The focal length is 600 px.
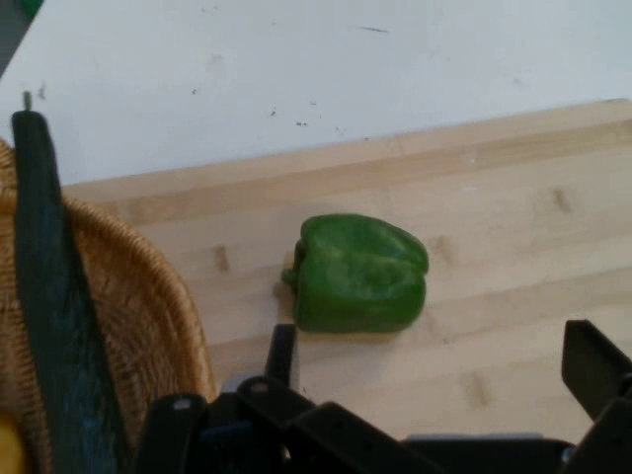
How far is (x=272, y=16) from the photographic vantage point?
0.543 meters

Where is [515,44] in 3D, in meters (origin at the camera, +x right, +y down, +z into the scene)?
(0.175, -0.168, 0.529)

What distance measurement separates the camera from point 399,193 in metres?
0.438

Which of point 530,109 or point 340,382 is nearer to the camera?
point 340,382

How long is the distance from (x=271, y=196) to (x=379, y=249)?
0.118m

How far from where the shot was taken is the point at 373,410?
36.9cm

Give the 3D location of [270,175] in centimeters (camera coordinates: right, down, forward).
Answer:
(-3.5, -4.6, 44.3)

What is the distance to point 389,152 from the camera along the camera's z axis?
45.7cm

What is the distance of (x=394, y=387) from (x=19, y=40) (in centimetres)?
43.6

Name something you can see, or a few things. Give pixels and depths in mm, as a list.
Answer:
- wooden cutting board [513,326]: 394 mm
- white table [296,69]: 515 mm
- long dark cucumber [54,305]: 310 mm
- woven basket [149,326]: 368 mm
- green pepper [359,275]: 338 mm

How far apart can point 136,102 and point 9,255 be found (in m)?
0.170

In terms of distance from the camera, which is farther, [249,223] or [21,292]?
[249,223]

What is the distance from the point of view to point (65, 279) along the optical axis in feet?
1.032

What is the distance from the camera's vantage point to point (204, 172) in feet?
1.452

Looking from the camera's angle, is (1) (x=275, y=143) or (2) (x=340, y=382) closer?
(2) (x=340, y=382)

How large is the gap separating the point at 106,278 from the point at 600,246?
334 millimetres

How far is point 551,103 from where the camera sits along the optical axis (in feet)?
1.623

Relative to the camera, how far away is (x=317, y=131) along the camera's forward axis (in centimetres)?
48.5
